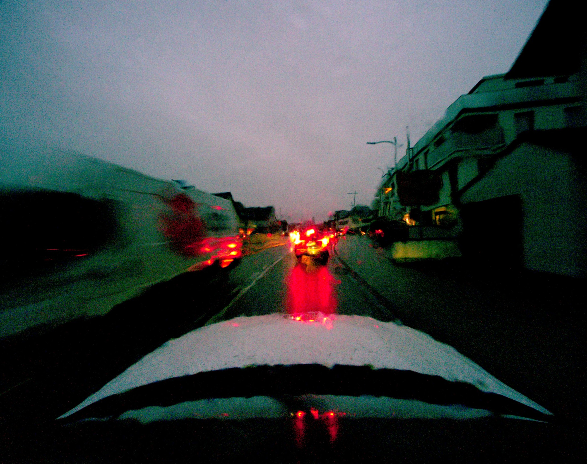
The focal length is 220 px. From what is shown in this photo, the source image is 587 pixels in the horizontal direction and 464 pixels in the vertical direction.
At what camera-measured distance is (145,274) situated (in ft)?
10.4

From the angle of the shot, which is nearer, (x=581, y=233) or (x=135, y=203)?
(x=135, y=203)

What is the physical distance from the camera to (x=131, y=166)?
324 centimetres

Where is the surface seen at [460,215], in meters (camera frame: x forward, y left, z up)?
(9.19, -6.83, 0.63)

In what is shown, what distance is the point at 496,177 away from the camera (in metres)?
7.38

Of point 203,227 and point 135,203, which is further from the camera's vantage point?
point 203,227

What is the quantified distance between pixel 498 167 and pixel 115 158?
10183 millimetres

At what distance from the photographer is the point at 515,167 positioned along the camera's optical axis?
6681mm

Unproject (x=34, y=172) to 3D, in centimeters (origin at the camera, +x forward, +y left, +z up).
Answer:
(320, 384, 83)

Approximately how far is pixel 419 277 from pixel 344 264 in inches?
156

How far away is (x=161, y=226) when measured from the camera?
3.65 m

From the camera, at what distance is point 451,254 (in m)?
9.19

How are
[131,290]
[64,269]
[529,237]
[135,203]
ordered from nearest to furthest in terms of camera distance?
[64,269] → [131,290] → [135,203] → [529,237]

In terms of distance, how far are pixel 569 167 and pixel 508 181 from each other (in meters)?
1.63

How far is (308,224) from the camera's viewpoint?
37.7 ft

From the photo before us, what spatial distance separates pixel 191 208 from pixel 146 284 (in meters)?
2.02

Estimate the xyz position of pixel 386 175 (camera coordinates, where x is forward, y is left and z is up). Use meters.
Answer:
(10.20, -4.15, 2.51)

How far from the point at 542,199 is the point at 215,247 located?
8.83 metres

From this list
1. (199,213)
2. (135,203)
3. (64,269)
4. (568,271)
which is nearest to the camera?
(64,269)

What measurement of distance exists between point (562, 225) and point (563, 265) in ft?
3.30

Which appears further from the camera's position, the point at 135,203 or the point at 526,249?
the point at 526,249

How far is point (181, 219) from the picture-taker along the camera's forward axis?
427cm

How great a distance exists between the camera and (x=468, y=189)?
8.63m
